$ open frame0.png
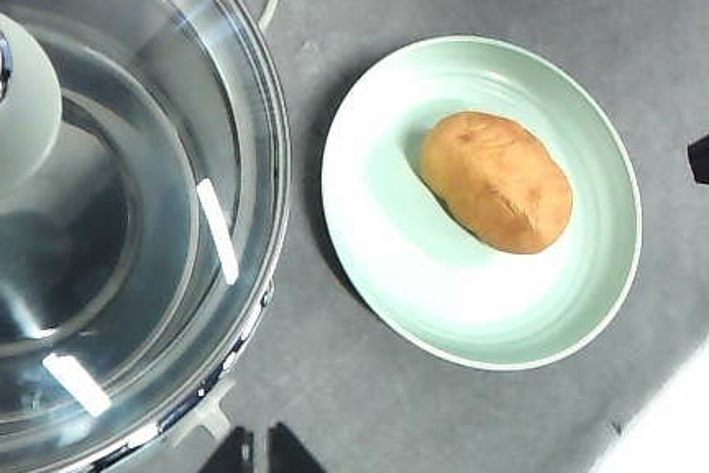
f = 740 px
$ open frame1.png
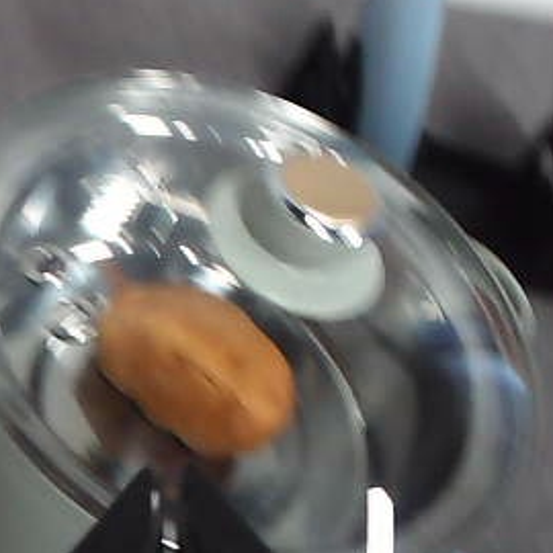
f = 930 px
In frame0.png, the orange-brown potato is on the right.
